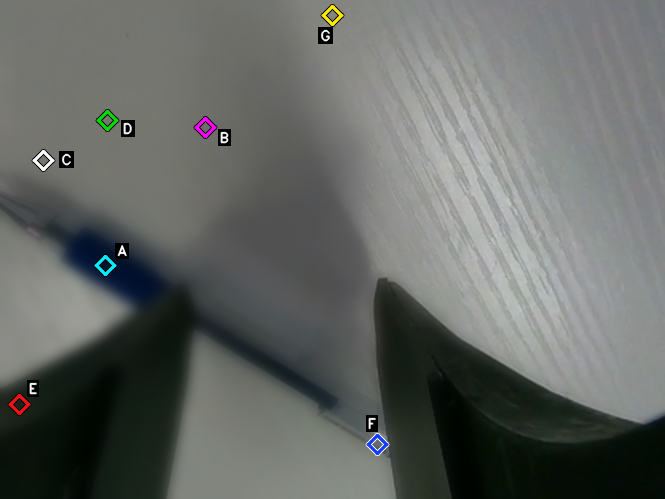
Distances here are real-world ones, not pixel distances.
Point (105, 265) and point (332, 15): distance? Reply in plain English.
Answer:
8.2 cm
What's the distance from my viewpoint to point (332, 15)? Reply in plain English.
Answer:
The camera is 14.6 cm from point (332, 15).
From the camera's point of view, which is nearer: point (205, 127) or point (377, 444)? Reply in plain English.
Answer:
Point (205, 127), by the look of it.
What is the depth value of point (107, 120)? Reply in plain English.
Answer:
Estimated at 15.1 cm.
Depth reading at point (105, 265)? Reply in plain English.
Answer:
Roughly 15.4 cm from the viewpoint.
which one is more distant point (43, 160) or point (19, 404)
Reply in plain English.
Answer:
Point (43, 160) is deeper.
